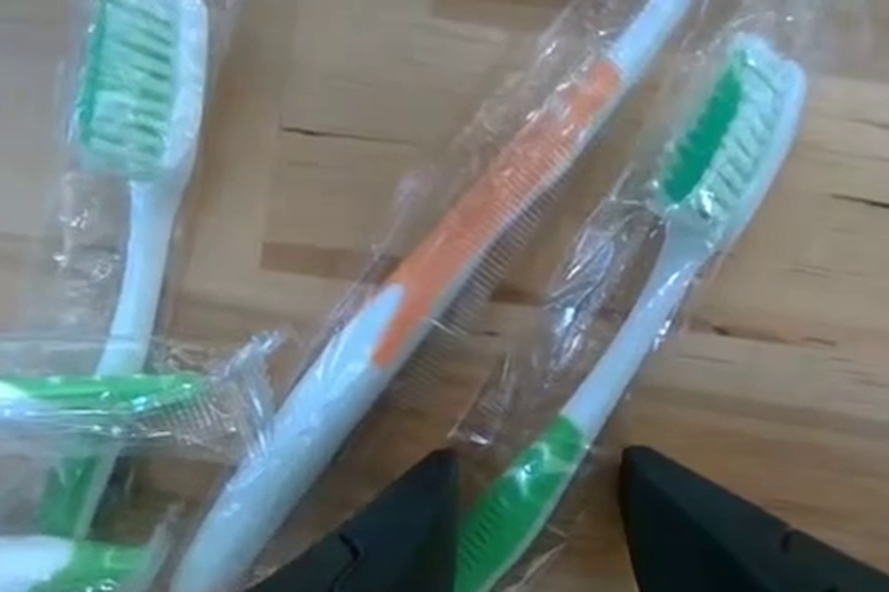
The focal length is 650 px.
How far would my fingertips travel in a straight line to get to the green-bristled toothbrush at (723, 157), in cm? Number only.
5.6

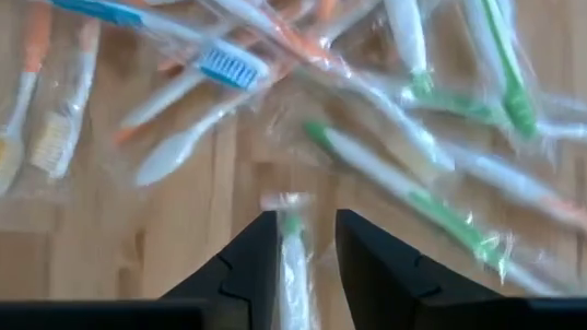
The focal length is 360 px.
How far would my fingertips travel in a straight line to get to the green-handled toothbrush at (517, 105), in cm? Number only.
12.3

